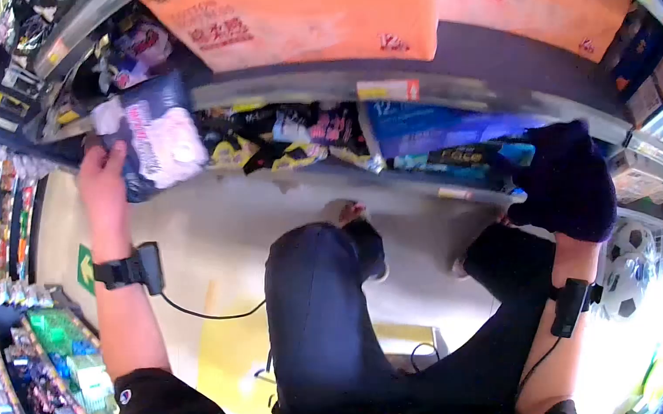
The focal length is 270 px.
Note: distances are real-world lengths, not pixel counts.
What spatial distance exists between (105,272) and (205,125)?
0.498 metres

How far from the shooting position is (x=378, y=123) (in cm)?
42.3

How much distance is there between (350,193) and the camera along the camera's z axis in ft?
2.856

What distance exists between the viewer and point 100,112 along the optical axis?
243 mm

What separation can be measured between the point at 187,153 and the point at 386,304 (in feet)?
2.634

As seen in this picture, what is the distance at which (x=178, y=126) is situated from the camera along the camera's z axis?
0.306 metres

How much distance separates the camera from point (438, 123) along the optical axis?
40.6 cm

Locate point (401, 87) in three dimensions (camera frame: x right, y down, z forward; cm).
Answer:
(10.7, -17.4, 36.0)

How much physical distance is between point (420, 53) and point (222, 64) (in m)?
0.347

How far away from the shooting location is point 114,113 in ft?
0.824

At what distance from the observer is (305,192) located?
0.940 meters

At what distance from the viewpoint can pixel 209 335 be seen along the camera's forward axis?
2.984ft

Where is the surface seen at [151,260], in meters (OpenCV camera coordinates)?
(-0.223, 0.069, 0.277)

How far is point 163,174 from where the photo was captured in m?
0.310

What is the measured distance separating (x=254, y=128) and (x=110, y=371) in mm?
597

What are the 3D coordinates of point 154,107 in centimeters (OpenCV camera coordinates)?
(-23.0, -13.1, 27.9)
